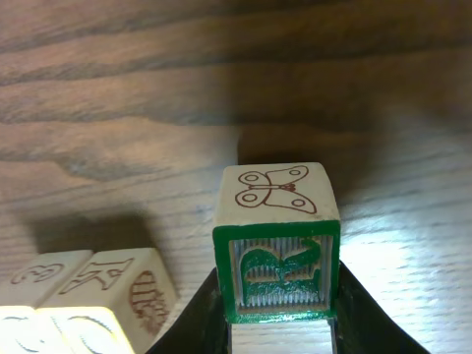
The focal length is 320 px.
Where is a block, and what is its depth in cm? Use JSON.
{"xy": [277, 216], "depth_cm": 7.4}
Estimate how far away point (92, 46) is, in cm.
9.6
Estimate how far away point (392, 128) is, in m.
0.089
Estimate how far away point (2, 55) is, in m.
0.102
